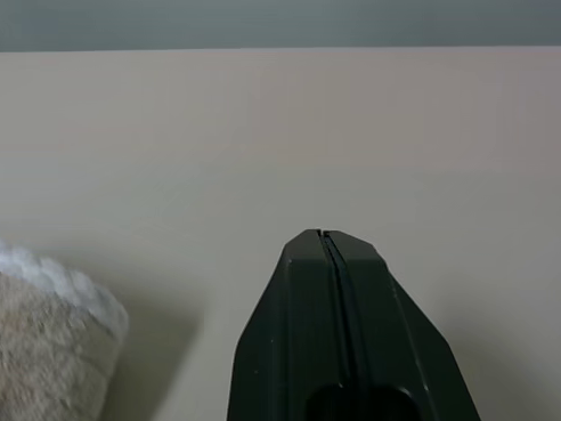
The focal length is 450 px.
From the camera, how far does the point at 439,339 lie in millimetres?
65

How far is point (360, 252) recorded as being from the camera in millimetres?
77

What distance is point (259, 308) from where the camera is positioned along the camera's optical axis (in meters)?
0.069

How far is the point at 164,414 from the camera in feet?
0.448

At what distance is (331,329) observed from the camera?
0.210 feet

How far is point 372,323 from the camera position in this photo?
65mm

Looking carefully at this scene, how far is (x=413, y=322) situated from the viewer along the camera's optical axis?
66mm

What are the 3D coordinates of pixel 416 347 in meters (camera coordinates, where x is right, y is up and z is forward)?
(0.019, -0.019, 0.063)

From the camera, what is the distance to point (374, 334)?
63 millimetres

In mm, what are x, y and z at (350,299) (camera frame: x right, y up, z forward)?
(11, -13, 68)

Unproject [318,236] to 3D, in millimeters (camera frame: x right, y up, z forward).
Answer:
(7, -5, 85)

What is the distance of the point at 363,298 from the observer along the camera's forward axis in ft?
0.223
